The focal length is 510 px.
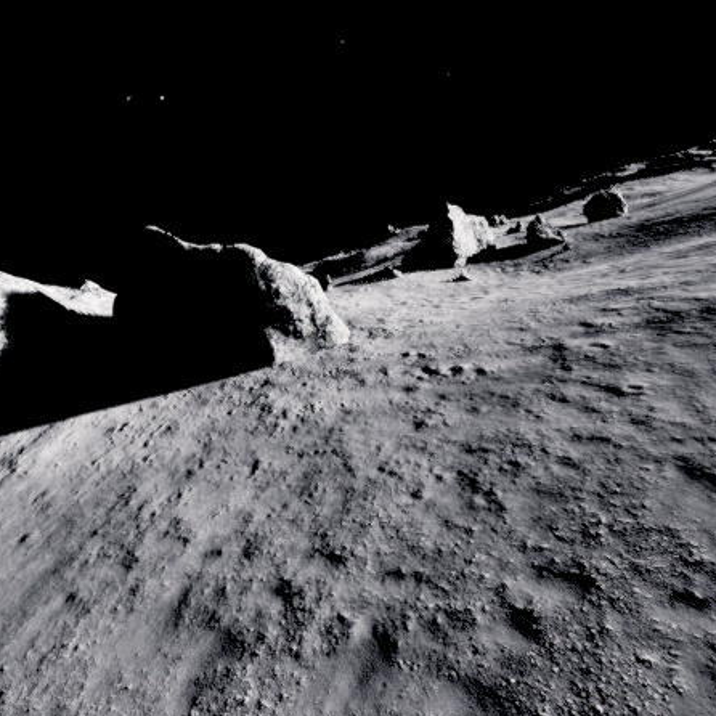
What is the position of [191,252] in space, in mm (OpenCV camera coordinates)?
(-7634, -4827, 24032)

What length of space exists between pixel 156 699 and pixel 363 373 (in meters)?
13.7

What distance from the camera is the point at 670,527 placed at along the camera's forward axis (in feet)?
24.3

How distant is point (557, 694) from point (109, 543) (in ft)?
33.5

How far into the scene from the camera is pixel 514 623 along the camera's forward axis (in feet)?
21.8

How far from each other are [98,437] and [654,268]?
93.9ft

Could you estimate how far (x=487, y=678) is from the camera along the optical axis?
6.02m

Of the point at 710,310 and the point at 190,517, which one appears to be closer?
the point at 190,517

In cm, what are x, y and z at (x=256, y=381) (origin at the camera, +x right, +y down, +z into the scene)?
(-435, 103, 2222)

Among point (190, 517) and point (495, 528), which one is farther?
point (190, 517)

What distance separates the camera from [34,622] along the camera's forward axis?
9.85 metres

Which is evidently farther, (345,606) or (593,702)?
(345,606)

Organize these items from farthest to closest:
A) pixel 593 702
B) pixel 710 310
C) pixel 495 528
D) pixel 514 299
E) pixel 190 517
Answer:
1. pixel 514 299
2. pixel 710 310
3. pixel 190 517
4. pixel 495 528
5. pixel 593 702

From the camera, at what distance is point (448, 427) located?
13201mm

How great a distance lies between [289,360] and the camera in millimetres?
24461

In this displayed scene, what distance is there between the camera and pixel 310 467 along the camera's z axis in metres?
13.1

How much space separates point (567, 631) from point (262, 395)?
1537 centimetres

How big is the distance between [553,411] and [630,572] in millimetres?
5754

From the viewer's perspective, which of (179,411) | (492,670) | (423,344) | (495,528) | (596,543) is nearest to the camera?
(492,670)

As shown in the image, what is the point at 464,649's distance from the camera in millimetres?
6513

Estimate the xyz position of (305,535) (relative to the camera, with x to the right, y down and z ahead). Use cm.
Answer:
(-102, 354, 1021)

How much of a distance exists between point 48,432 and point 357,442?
45.4 ft

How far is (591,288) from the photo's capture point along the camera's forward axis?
26344 millimetres
